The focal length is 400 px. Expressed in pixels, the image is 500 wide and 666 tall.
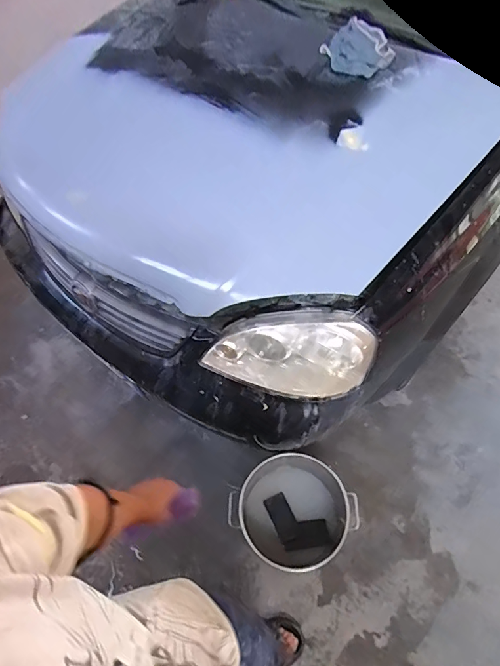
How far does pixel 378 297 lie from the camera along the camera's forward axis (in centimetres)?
91.7

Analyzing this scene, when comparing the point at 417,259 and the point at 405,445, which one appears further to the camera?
the point at 405,445

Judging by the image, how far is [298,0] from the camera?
4.350 ft

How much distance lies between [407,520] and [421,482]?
14.4 cm

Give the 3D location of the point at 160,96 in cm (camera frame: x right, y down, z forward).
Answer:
(-26.1, -68.9, 116.9)

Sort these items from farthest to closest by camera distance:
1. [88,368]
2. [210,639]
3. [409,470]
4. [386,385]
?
[88,368] → [409,470] → [386,385] → [210,639]

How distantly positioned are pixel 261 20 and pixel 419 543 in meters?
1.747

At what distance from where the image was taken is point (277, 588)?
127.5 centimetres

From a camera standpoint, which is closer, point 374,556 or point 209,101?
point 209,101

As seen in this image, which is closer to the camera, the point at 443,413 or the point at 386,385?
the point at 386,385

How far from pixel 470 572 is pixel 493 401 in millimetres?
625

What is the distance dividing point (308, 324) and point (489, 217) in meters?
0.574

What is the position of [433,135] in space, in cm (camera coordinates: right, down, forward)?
(45.1, -48.7, 98.7)

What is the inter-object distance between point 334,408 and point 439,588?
2.526ft

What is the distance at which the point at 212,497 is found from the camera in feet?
4.662

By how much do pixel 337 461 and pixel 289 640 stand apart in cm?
56.2

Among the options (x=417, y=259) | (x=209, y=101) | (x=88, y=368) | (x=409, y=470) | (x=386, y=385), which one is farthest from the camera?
(x=88, y=368)

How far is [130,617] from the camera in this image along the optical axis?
0.343 m

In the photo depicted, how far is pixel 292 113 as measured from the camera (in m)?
0.996

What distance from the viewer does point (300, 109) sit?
3.280ft

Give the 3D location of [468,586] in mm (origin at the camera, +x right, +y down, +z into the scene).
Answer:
(693, 803, 1271)

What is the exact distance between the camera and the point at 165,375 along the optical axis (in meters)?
1.097

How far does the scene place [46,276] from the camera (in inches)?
48.98
